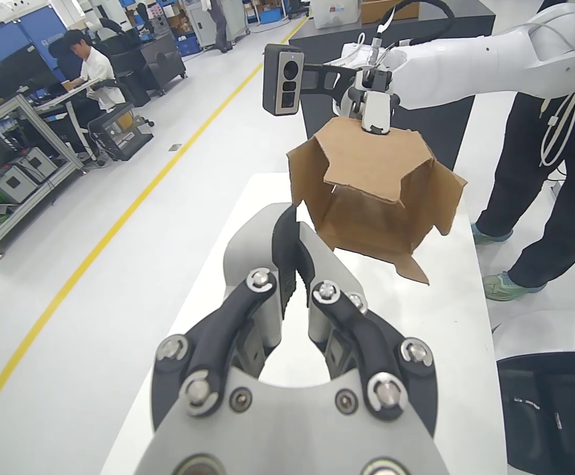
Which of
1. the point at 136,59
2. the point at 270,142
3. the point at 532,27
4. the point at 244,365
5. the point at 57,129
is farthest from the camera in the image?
the point at 136,59

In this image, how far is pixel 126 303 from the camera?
1.449m

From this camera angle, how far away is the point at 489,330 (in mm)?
392

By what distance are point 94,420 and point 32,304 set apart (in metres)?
1.071

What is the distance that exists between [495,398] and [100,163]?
3.419 m

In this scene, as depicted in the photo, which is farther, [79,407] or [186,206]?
[186,206]

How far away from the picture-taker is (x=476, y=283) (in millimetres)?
442

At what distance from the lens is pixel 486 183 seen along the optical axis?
55.47 inches

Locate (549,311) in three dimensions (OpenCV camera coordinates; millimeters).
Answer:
(770, 220, 668)

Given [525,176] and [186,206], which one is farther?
[186,206]

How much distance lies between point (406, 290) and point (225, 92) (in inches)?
142.19

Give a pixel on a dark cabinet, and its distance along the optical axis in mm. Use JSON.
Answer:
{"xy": [468, 27], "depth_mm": 752}

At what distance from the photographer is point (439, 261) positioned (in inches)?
19.13

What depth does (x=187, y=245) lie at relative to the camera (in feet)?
5.287

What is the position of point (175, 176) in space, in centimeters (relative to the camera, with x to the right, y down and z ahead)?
(-99.0, -54.1, 218.0)

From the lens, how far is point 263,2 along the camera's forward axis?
16.805ft

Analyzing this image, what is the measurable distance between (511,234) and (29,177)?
3.696 metres

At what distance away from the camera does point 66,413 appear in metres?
1.138
